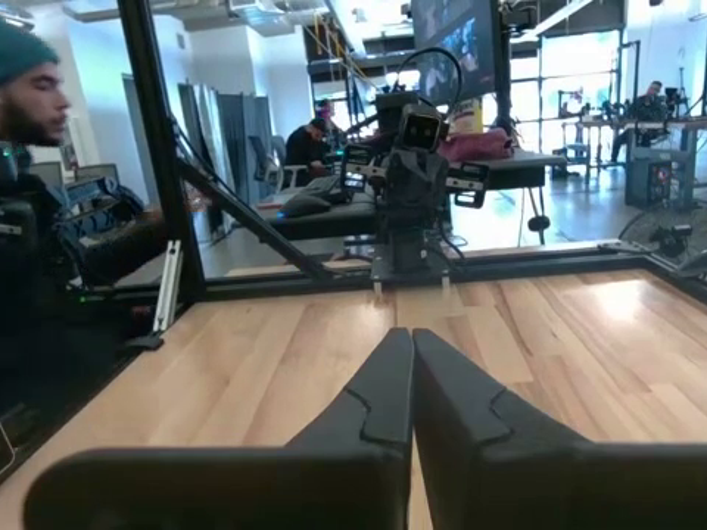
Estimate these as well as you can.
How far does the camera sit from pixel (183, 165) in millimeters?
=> 742 mm.
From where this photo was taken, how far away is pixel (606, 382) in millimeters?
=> 447 mm.
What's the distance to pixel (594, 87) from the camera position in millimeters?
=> 4279 mm.
